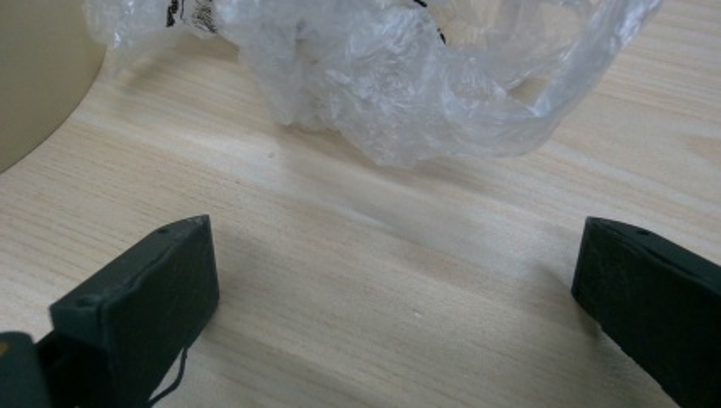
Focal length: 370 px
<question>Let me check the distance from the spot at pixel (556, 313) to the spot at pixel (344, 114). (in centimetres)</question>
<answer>7.7 centimetres</answer>
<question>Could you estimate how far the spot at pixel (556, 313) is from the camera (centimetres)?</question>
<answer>9.6 centimetres</answer>
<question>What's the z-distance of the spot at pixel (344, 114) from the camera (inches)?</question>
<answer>4.0 inches</answer>
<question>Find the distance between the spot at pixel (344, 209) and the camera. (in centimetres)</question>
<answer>10.9 centimetres</answer>
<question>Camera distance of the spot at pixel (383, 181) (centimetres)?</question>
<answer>11.4 centimetres</answer>
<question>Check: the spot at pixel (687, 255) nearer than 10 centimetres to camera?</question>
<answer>Yes</answer>
